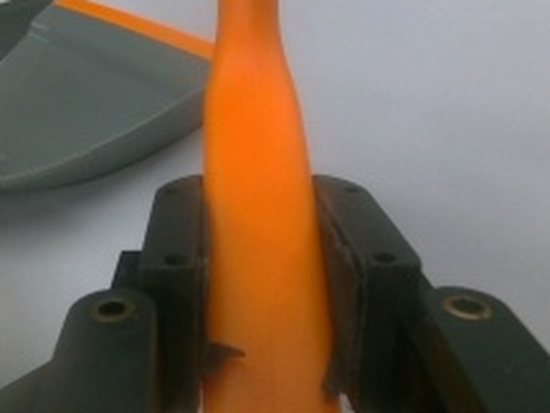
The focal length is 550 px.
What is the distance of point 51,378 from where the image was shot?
0.06 m

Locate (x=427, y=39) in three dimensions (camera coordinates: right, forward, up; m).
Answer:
(0.068, 0.257, 0.076)

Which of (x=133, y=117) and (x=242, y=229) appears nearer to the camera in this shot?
(x=242, y=229)

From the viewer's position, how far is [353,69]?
0.837 ft

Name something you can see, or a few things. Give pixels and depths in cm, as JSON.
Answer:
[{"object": "brush handle", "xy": [257, 153], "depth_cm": 9.1}, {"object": "grey dustpan", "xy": [41, 100], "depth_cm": 28.8}]

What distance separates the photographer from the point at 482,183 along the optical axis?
0.21 metres

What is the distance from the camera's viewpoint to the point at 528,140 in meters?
0.21

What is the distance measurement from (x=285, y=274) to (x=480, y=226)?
127 mm

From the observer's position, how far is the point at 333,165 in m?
0.22

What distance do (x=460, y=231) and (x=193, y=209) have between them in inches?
5.04

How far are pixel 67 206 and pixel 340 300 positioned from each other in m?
0.19

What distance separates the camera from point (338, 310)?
86 mm

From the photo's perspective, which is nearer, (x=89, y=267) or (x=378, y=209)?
(x=378, y=209)

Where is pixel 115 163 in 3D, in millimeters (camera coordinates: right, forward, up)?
(-71, 239, 19)

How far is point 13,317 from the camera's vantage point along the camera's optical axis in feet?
0.68

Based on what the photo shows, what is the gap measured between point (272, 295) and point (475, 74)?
0.612ft

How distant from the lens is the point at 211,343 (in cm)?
8.3
